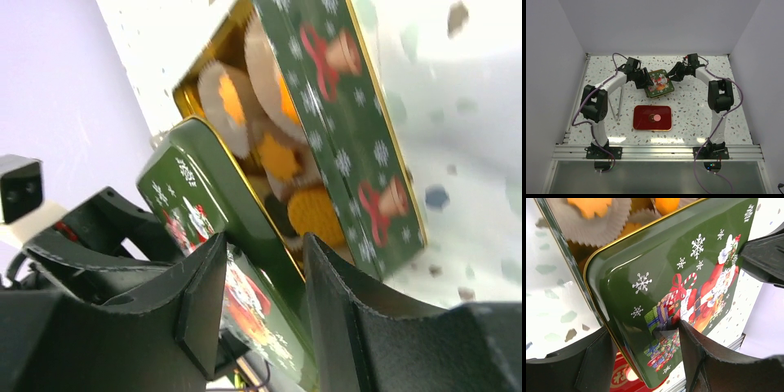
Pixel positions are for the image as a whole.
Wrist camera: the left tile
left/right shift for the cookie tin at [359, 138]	right: 4.8 cm
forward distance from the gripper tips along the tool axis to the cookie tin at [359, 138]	4.7 cm
